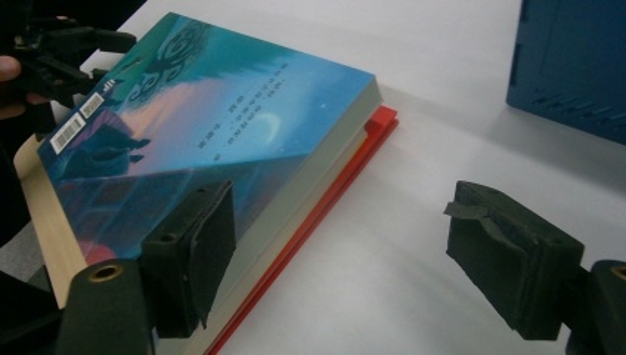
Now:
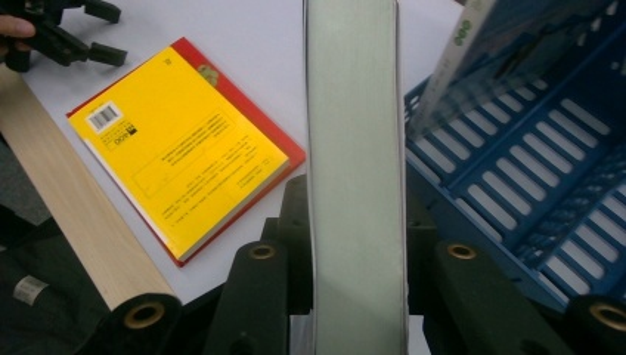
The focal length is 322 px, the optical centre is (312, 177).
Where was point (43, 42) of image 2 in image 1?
[36, 79]
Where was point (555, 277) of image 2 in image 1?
out of view
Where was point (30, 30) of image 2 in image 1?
[12, 66]
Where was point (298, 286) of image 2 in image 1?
moved
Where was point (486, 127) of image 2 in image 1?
out of view
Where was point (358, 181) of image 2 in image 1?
moved
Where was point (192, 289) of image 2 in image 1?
out of view
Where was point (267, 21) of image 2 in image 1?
out of view
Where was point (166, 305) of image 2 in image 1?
on the gripper
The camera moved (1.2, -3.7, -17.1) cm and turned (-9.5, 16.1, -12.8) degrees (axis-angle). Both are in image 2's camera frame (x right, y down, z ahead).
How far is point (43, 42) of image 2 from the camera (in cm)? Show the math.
Same point in image 1: (36, 79)
Lens distortion: small
With the camera's turn undone = (36, 79) rotated by (9.5, -16.1, 12.8) degrees = (-170, -142)
Disparity in x = -170 - 43 = -213 px
Pixels from centre = -170 - 312 = -482 px
Depth = (focal length * move right - pixels from centre * move ahead) / disparity = (322 * 1.2 - (-482) * (-17.1)) / (-213) = (386.4 - 8242.2) / (-213) = -7855.8 / (-213) = 36.9 cm
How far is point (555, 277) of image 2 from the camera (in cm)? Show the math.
Same point in image 1: out of view, so can't triangulate
Estimated depth ≈ 30.5 cm
